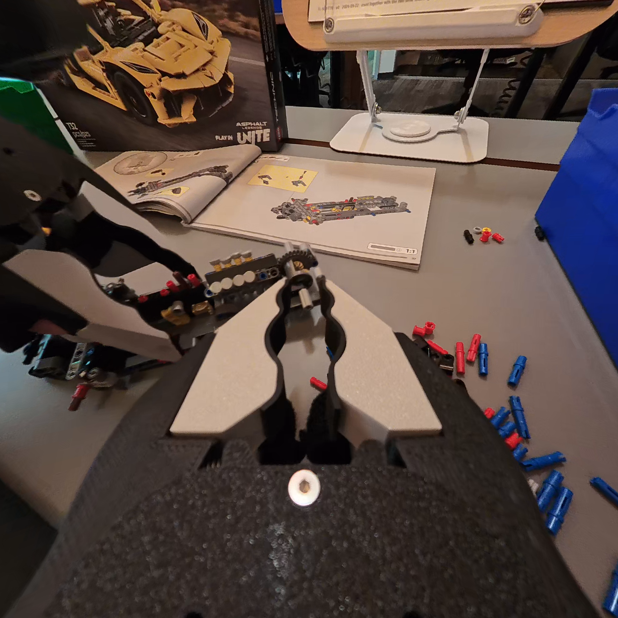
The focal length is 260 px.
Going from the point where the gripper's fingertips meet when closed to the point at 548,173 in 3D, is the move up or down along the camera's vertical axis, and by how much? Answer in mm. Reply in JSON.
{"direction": "up", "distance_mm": 152}

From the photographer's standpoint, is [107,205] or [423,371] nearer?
[423,371]

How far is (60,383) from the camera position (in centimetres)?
19.5

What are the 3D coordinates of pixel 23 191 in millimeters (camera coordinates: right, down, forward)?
(-141, -58, 128)

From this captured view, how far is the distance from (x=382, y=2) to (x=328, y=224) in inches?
9.39

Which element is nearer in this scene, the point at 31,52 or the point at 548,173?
the point at 31,52

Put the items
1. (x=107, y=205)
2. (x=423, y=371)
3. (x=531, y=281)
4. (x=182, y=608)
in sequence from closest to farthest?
(x=182, y=608)
(x=423, y=371)
(x=107, y=205)
(x=531, y=281)

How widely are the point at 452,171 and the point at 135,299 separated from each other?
1.297 feet

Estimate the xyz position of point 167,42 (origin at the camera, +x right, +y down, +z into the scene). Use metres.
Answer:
(-0.184, -0.347, 0.338)

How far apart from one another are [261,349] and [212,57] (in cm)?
44.2

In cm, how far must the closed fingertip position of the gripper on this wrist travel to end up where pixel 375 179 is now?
25.9

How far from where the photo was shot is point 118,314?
14.9 cm

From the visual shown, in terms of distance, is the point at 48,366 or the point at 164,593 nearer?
the point at 164,593

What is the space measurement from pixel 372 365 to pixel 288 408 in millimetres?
107

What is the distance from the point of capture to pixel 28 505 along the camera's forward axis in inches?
5.70

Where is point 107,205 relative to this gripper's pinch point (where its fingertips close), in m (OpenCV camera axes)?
(-0.132, -0.053, 0.018)

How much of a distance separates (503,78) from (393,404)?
3761 mm

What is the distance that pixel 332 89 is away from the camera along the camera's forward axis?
134.1cm

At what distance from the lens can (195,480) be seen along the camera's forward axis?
0.05 m

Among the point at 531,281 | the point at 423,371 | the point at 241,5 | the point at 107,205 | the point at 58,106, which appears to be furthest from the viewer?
the point at 58,106

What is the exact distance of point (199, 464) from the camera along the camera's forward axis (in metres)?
0.06

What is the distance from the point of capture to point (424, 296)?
0.22 meters

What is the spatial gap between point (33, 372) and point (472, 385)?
297mm

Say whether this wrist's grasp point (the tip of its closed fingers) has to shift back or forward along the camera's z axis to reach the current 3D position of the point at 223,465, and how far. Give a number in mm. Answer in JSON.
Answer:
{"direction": "back", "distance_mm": 95}

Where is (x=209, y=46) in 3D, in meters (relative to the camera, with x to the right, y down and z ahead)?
(-0.128, -0.337, 0.332)

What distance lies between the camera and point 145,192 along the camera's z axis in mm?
345

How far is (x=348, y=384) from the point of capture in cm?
7.5
